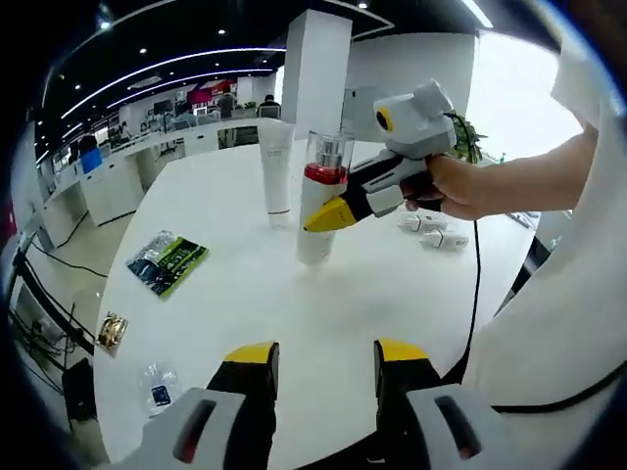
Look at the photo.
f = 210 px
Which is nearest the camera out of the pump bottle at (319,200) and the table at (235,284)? The pump bottle
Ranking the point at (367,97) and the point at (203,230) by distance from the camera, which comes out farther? The point at (367,97)
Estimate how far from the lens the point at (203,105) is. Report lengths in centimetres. 324.3 centimetres
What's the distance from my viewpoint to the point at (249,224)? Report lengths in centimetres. 37.9 centimetres
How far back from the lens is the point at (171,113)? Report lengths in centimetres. 323.6 centimetres
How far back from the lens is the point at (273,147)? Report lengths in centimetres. 28.7 centimetres
